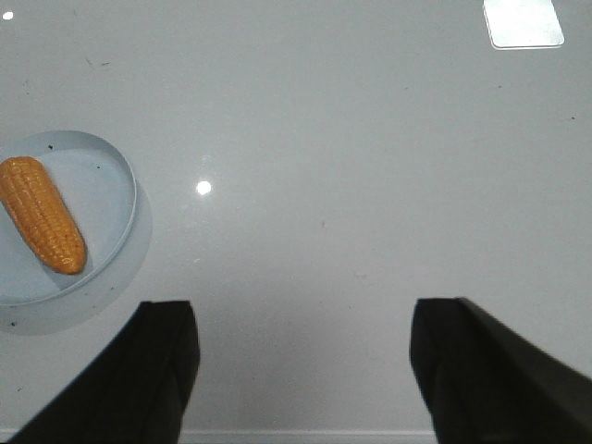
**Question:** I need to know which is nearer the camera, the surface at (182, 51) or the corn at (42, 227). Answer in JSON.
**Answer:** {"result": "corn at (42, 227)"}

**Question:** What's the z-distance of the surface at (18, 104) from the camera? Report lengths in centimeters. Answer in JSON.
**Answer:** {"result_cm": 51.6}

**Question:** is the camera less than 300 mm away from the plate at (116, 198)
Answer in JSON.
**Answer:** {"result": false}

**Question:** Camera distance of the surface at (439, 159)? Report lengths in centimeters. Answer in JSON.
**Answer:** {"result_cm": 45.4}

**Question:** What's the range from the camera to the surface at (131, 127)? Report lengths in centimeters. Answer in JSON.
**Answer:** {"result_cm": 49.3}

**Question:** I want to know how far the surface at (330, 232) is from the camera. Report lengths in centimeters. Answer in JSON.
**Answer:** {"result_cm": 42.4}

